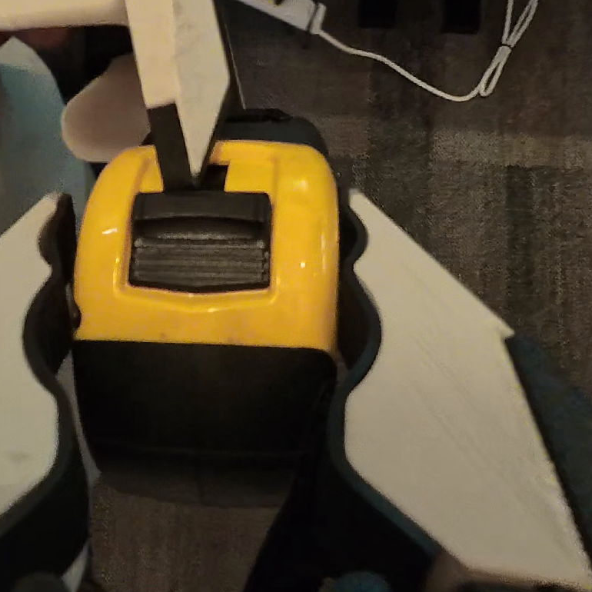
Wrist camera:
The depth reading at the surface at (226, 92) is 0.114 metres.
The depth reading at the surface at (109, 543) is 1.248 metres.
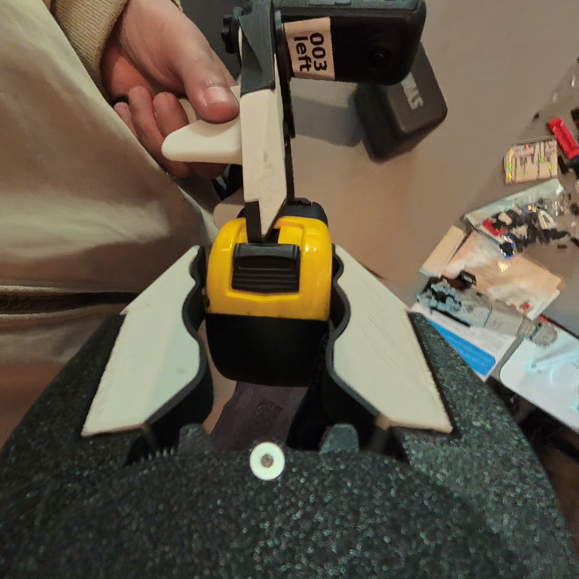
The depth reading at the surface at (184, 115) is 0.170 metres.
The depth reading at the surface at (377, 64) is 0.184 metres.
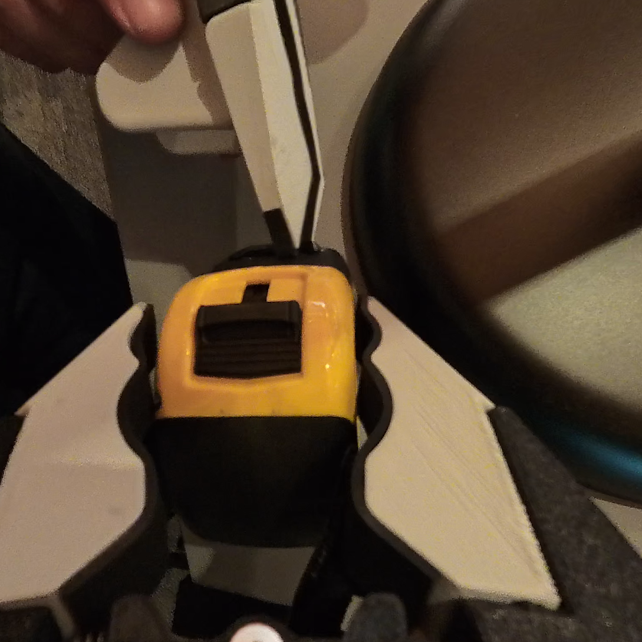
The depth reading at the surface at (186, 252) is 0.214 metres.
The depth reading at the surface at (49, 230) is 0.322 metres.
